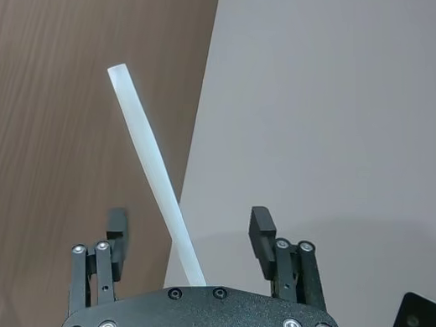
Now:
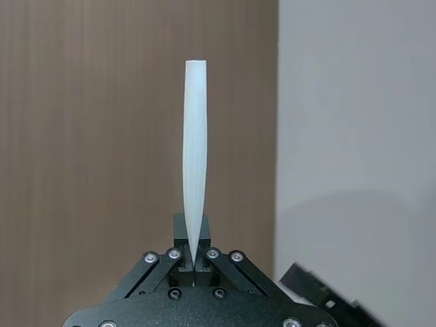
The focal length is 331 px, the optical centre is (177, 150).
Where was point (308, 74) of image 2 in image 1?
[244, 107]
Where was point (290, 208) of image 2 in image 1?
[210, 234]
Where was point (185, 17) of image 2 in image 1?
[140, 26]
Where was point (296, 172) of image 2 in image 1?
[221, 199]
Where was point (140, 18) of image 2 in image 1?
[94, 15]
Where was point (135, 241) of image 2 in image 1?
[48, 252]
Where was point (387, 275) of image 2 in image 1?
hidden
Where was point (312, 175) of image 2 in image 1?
[235, 204]
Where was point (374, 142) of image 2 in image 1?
[295, 180]
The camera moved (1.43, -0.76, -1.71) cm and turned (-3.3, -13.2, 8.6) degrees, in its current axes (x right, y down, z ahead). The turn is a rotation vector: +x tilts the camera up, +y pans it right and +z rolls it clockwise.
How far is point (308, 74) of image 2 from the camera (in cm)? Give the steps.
Same point in image 1: (244, 107)
Lens distortion: small
Corrected for the turn = (244, 107) rotated by (3.3, 13.2, -8.6) degrees = (320, 67)
Parallax in x = 320 − 308 = 12 px
Pixels from centre = 320 − 177 = 143 px
Depth = (focal length × move right − pixels from centre × move ahead) ÷ parallax = (331 × 1.43 − 143 × (-1.71)) ÷ 12 = (473.33 − (-244.53)) ÷ 12 = 717.86 ÷ 12 = 59.8 cm
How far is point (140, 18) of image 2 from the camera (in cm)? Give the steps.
Same point in image 1: (94, 15)
Lens distortion: small
Corrected for the turn = (94, 15) rotated by (3.3, 13.2, -8.6) degrees = (150, 6)
Parallax in y = 6 − 18 = -12 px
Pixels from centre = 6 − 150 = -144 px
Depth = (focal length × move down − pixels from centre × move ahead) ÷ parallax = (331 × (-0.76) − (-144) × (-1.71)) ÷ (-12) = (-251.56 − 246.24) ÷ (-12) = -497.8 ÷ (-12) = 41.5 cm
